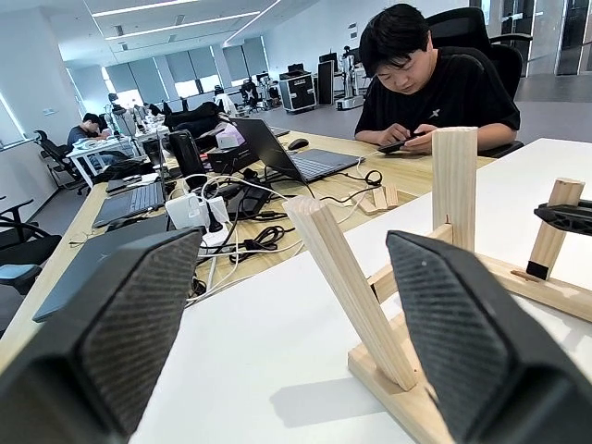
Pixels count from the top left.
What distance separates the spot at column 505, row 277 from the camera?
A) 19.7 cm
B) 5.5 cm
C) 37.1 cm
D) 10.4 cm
C

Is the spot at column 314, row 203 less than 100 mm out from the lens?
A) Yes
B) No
B

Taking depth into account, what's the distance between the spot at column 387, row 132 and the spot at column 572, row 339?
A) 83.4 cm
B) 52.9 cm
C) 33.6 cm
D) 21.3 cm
A

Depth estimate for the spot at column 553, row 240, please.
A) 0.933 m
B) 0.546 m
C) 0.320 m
C

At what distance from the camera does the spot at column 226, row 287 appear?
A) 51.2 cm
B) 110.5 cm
A

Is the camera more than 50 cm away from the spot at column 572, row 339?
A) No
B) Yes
A

